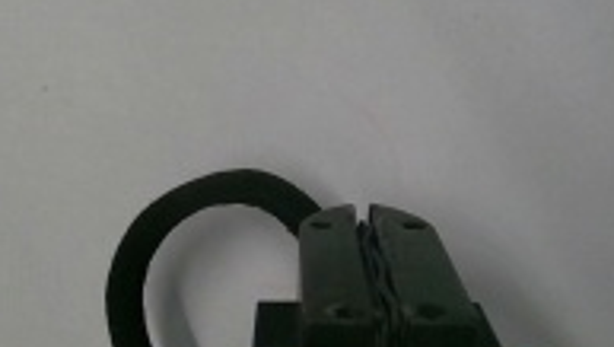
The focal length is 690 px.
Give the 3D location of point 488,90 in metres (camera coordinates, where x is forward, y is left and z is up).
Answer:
(0.129, -0.033, 0.015)

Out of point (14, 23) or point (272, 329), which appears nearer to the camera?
point (272, 329)

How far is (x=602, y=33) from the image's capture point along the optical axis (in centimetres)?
12.9

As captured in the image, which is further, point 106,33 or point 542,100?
point 106,33

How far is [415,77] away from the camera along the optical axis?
13.3 cm

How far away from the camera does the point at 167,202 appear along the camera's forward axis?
12.0cm

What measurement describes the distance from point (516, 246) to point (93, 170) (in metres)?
0.083

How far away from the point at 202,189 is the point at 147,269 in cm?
2.1

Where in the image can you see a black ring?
(157, 291)

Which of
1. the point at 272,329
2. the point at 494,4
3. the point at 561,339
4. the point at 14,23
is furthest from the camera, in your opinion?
the point at 14,23

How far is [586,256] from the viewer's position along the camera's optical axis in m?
0.115

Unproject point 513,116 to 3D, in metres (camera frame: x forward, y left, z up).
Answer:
(0.126, -0.037, 0.010)

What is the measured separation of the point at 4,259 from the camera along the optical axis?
136mm

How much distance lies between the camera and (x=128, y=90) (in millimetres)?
145

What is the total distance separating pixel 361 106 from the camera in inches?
5.23

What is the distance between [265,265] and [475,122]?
0.046m

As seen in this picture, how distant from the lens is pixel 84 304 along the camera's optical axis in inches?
5.08
